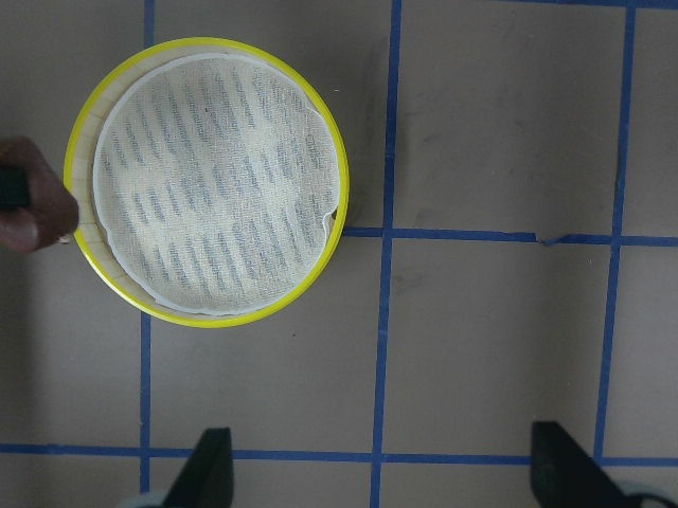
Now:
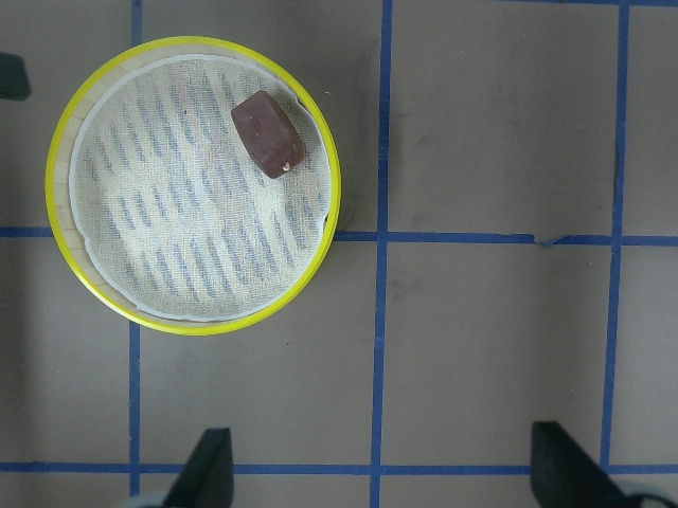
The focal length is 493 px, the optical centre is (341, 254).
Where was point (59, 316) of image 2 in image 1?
[73, 305]
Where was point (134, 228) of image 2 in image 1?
[148, 222]
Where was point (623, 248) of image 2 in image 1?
[622, 247]
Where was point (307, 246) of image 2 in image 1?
[315, 243]
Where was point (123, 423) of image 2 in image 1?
[134, 409]
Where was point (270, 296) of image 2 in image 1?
[279, 292]
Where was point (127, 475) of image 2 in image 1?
[138, 458]
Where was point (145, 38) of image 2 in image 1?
[159, 38]
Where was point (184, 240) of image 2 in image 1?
[197, 235]
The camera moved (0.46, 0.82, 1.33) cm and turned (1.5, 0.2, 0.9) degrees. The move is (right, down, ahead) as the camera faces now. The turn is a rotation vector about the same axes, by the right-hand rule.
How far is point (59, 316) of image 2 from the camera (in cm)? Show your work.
In image 1: (73, 305)
Lens distortion: small
Corrected for the turn = (73, 305) rotated by (-1.5, -0.2, -0.9) degrees = (71, 322)
Disparity in x = 71 - 59 = 12 px
Pixels from centre = 71 - 341 = -270 px
Depth = (focal length × move right - pixels from centre × move ahead) / disparity = (493 × 0.46 - (-270) × 1.33) / 12 = (226.78 - (-359.1)) / 12 = 585.88 / 12 = 48.8 cm
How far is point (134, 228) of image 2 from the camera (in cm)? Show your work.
In image 1: (148, 222)
Lens distortion: small
Corrected for the turn = (148, 222) rotated by (-1.5, -0.2, -0.9) degrees = (146, 238)
Disparity in x = 146 - 134 = 12 px
Pixels from centre = 146 - 341 = -195 px
Depth = (focal length × move right - pixels from centre × move ahead) / disparity = (493 × 0.46 - (-195) × 1.33) / 12 = (226.78 - (-259.35)) / 12 = 486.13 / 12 = 40.5 cm
